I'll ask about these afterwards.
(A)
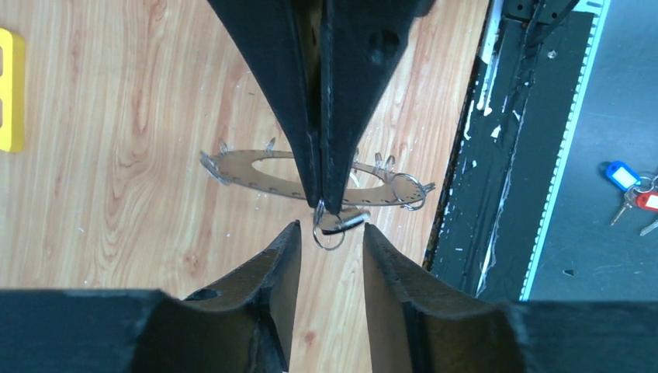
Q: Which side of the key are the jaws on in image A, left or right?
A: left
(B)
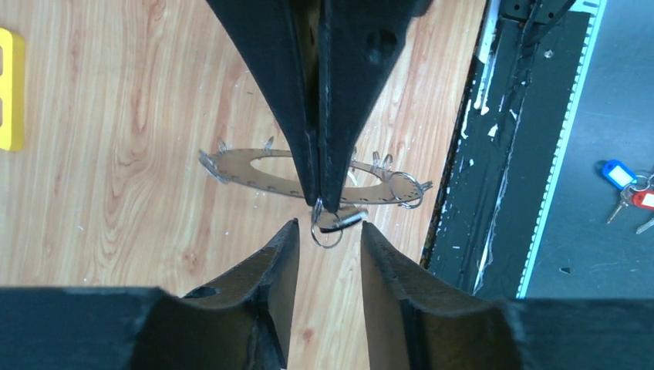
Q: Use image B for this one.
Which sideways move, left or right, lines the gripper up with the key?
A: right
